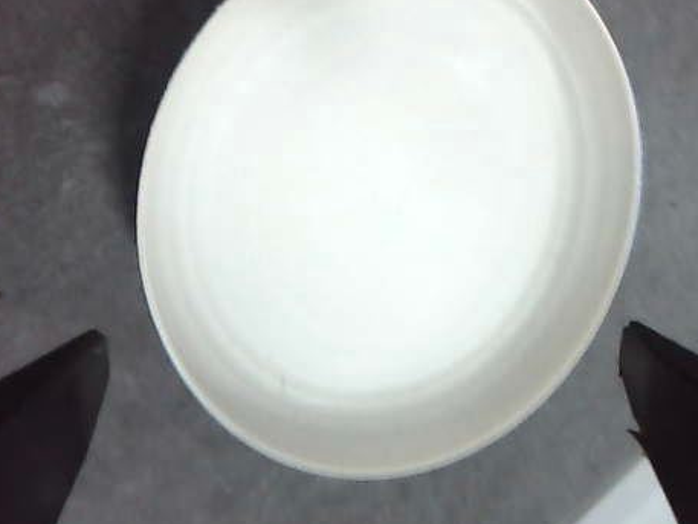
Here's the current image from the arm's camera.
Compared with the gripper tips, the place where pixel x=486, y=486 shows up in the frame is lower.
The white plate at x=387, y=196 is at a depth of 27.2 cm.
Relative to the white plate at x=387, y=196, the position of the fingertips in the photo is lower.
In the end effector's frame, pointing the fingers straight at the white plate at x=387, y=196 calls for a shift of 0.7 cm right and 3.0 cm down.
